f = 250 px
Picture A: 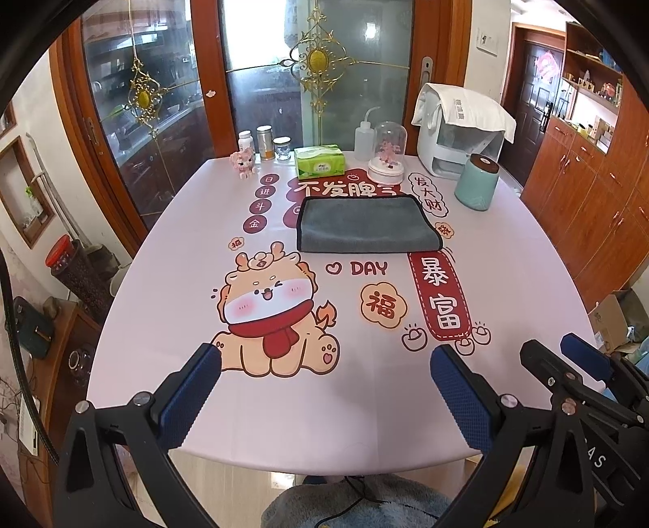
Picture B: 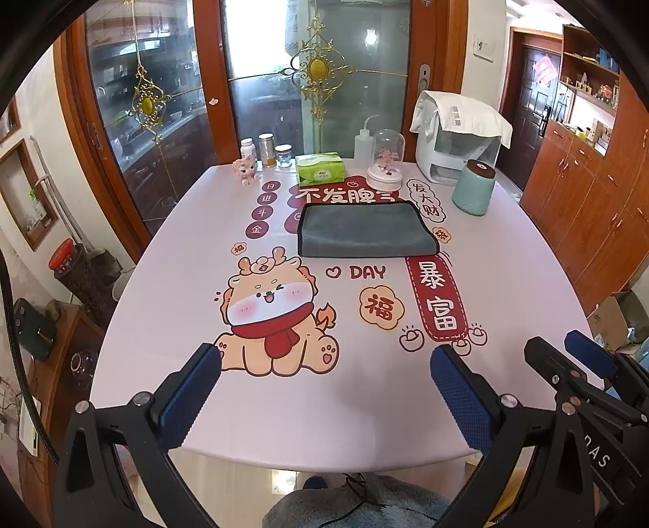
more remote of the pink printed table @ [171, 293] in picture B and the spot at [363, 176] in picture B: spot at [363, 176] in picture B
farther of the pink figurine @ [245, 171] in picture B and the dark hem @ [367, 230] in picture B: pink figurine
